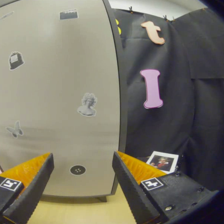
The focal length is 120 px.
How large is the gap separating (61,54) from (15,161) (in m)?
0.333

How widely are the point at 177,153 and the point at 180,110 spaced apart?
17.58 inches

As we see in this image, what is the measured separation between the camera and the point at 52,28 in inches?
7.30

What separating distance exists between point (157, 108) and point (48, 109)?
768mm

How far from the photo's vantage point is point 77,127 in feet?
0.792

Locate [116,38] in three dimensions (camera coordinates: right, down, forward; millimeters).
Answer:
(21, -187, 227)

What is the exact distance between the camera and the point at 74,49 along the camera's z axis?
210mm

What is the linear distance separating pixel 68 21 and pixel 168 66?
0.816 m

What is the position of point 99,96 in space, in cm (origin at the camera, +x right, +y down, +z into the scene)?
(-2.5, -3.5, 24.1)

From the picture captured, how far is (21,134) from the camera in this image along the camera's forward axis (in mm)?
212

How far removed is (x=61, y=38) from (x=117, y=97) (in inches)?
7.59

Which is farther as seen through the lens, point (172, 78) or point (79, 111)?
point (172, 78)

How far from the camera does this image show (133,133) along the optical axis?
0.850 meters

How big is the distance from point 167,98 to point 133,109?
294 mm

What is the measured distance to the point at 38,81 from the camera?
0.666 ft

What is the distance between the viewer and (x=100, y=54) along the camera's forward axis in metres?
0.226

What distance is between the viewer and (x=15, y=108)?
198mm

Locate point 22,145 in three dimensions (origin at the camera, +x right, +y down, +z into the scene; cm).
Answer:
(-20.5, 9.7, 21.6)

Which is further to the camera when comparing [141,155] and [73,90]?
[141,155]

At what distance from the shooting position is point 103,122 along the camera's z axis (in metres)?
0.253

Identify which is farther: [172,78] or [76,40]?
[172,78]
